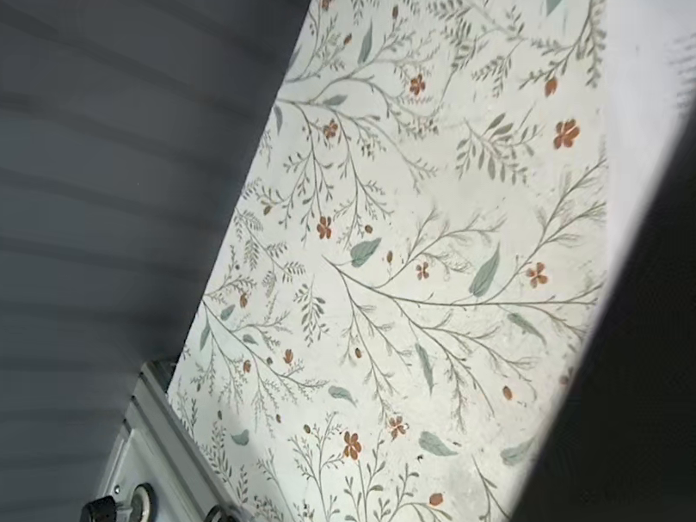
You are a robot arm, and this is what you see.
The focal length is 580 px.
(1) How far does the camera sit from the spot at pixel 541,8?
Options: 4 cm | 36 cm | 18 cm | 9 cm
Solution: 36 cm
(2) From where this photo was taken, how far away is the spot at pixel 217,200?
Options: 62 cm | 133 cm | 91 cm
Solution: 62 cm
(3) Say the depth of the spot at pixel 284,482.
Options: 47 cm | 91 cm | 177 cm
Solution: 47 cm
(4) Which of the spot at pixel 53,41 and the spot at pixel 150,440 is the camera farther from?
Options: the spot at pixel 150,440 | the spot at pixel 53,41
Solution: the spot at pixel 150,440
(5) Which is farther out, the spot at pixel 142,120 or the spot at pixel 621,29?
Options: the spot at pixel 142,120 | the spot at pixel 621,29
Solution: the spot at pixel 142,120
